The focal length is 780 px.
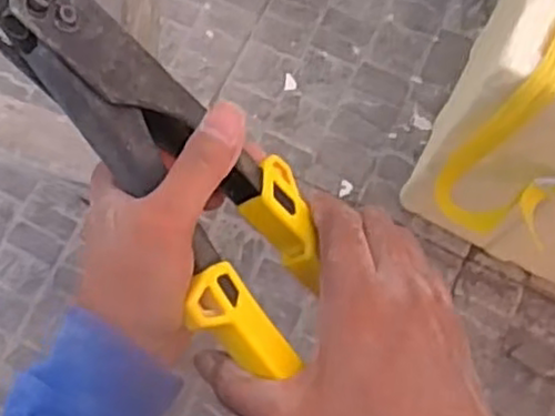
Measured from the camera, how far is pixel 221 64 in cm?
82.7

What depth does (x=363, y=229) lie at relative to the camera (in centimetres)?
36.9

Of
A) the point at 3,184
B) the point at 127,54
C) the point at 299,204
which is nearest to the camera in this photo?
the point at 127,54

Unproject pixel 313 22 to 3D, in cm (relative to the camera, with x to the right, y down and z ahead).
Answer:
(3.8, -20.2, 84.7)

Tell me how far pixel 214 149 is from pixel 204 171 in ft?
0.034

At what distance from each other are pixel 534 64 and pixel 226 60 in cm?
41.4

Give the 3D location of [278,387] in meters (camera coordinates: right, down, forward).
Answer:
(-0.001, 0.078, 0.344)

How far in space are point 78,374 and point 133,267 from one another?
4.9 cm

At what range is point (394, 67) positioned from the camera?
838mm

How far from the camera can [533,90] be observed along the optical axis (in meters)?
0.478

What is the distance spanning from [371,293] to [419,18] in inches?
23.26

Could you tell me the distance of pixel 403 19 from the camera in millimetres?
866

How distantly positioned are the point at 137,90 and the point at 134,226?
0.197ft

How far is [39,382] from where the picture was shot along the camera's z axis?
0.312 m

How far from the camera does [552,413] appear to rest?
76.2 centimetres

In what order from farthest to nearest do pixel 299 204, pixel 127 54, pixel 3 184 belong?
pixel 3 184 > pixel 299 204 > pixel 127 54

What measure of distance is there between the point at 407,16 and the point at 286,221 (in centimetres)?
55.7

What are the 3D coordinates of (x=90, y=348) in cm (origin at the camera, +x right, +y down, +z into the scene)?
(-7.7, 5.8, 31.5)

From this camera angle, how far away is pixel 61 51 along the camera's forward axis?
306mm

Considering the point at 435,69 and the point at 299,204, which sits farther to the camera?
the point at 435,69

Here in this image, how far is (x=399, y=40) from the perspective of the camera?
2.798 feet
